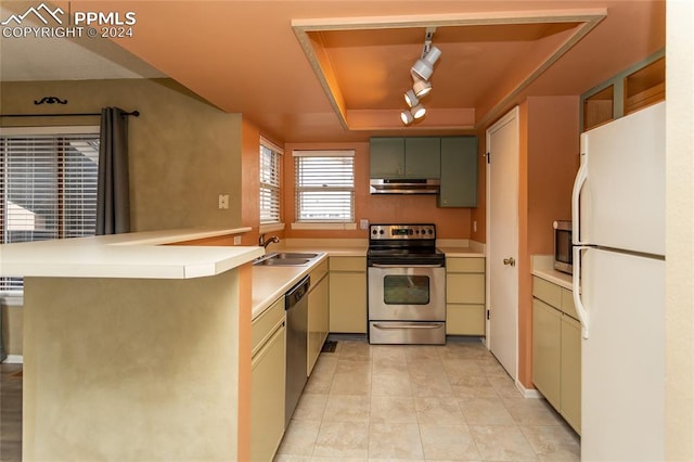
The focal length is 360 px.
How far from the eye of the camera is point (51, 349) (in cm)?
131

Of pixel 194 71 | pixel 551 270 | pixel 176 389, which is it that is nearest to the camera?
pixel 176 389

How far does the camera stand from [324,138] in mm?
4004

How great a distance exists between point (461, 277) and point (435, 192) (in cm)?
97

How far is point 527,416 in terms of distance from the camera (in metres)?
2.32

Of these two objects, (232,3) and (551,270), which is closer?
(232,3)

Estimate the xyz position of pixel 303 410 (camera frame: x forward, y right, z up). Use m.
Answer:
(2.39, -0.29, -1.18)

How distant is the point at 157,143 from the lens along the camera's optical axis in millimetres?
3004

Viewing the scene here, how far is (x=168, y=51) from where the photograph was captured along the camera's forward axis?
1786mm

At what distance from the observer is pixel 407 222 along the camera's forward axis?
4223 millimetres

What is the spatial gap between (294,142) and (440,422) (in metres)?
3.22

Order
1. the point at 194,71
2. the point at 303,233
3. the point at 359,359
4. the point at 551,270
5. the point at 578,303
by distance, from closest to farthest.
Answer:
the point at 578,303 < the point at 194,71 < the point at 551,270 < the point at 359,359 < the point at 303,233

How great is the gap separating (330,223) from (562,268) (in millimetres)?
2537

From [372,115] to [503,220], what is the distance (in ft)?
5.19

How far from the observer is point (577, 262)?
5.34 ft

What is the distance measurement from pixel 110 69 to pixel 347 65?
188 centimetres

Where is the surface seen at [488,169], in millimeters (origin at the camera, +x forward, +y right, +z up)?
(3430, 1338, 579)

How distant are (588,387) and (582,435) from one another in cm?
25

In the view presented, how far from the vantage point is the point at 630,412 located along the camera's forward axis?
1305 millimetres

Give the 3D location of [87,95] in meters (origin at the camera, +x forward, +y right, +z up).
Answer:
(3.06, -2.19, 1.14)

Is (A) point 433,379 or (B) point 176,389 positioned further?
(A) point 433,379

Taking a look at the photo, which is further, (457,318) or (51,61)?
(457,318)

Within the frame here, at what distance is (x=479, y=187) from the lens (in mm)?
3795
